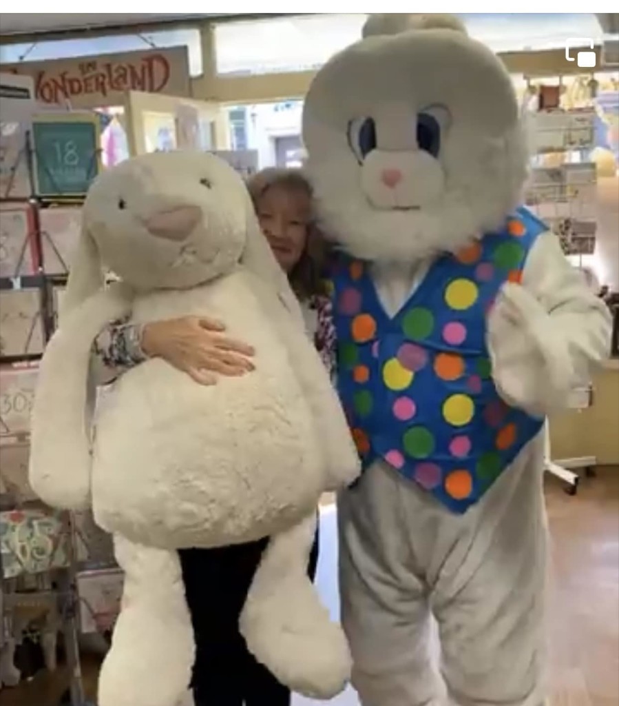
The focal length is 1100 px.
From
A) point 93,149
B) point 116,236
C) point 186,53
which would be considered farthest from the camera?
point 186,53

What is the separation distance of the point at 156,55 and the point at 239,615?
55.2 inches

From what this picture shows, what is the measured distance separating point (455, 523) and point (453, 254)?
1.15 ft

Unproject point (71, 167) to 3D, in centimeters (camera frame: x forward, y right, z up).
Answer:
(200, -43, 34)

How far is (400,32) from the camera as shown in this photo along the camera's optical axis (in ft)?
4.68

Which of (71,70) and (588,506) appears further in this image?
(588,506)

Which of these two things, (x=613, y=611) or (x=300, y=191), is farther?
(x=613, y=611)

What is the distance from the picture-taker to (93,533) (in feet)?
6.88

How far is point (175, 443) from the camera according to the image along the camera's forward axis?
1.25 metres

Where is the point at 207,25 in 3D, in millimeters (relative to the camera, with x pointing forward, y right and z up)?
(3600, -335, 1076)

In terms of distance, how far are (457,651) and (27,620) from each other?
3.58 feet

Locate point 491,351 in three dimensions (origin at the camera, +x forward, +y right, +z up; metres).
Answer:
(1.34, 0.22, 0.00)

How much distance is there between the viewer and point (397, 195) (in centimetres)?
140

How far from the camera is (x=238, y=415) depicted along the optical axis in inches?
49.8

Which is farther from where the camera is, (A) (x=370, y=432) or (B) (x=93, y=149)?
(B) (x=93, y=149)

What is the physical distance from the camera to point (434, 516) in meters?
1.44

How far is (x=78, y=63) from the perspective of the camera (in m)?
2.50

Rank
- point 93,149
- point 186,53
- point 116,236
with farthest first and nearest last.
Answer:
point 186,53
point 93,149
point 116,236

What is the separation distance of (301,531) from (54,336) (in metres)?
0.39

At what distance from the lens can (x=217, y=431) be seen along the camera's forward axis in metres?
1.25

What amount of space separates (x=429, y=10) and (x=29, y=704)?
62.9 inches

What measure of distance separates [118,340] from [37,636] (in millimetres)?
1190

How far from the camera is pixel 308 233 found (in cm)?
151
